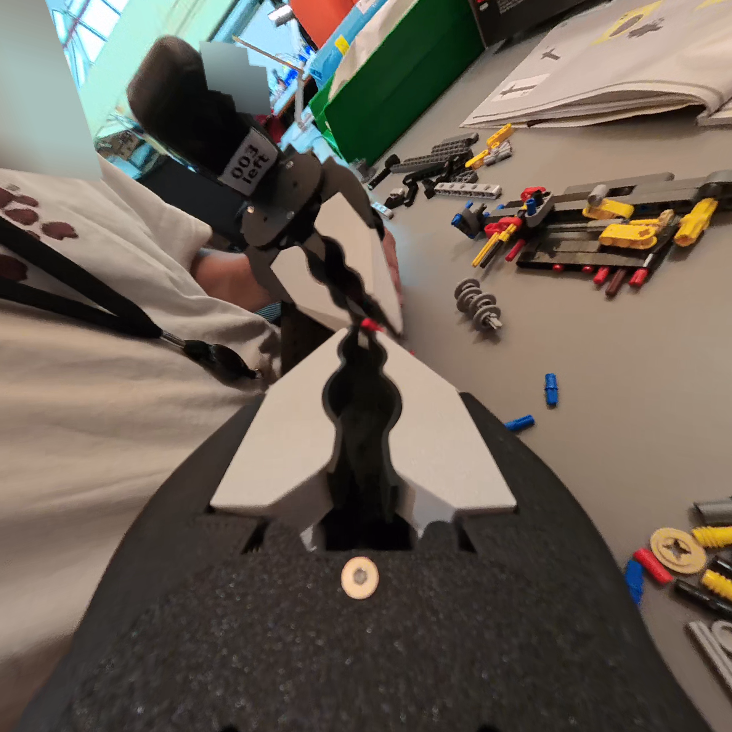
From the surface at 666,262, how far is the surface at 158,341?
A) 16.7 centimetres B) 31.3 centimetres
B
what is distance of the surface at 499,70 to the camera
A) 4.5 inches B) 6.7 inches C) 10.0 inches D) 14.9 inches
D
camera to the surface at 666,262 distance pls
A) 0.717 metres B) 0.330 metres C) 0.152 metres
C
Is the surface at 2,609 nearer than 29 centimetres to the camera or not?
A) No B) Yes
B
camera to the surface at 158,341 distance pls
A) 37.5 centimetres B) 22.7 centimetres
B
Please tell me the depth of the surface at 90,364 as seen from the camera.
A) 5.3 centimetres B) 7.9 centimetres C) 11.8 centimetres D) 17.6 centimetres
D
